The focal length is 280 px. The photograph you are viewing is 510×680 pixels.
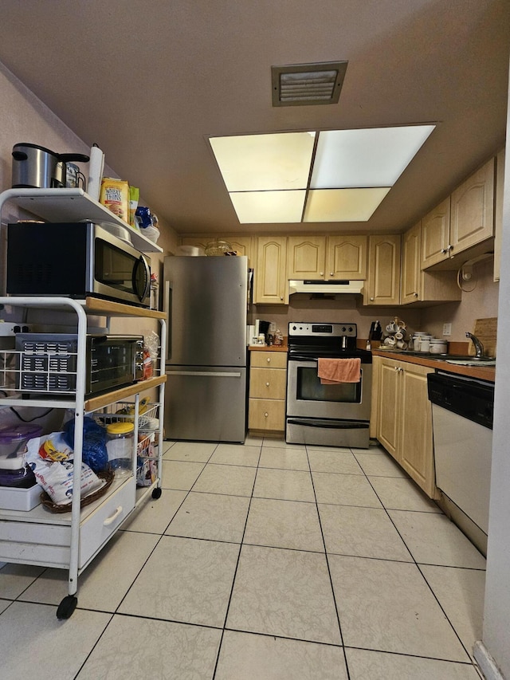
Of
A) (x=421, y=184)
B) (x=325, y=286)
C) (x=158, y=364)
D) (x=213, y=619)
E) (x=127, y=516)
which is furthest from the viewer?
(x=325, y=286)

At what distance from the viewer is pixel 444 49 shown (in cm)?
107

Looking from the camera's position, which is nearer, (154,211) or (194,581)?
(194,581)

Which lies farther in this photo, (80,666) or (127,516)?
(127,516)

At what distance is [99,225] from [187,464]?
1.67 m

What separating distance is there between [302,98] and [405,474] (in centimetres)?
235

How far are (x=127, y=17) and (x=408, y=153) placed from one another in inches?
59.1

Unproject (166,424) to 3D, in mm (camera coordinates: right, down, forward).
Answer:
(-801, 768, 2592)

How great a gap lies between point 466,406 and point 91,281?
1.61 m

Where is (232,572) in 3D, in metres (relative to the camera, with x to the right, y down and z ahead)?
(-0.09, 0.92, 1.13)

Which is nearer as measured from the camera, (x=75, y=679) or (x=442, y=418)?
(x=75, y=679)

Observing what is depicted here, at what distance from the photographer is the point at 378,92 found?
1263 mm

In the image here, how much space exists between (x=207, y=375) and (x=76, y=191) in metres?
1.74

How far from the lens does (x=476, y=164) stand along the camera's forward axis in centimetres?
173

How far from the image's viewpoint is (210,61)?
1.14 metres

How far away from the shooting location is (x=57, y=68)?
46.6 inches

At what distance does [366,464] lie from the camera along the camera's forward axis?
2184 millimetres

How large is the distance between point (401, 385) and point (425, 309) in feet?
4.46

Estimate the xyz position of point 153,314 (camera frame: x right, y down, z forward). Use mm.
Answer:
(-499, -125, 1400)

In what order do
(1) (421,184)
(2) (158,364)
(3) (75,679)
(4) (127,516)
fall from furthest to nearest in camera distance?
(2) (158,364), (1) (421,184), (4) (127,516), (3) (75,679)

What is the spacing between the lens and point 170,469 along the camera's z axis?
2.01 m

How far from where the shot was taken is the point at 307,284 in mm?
2941

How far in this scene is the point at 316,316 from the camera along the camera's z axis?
3.17 m
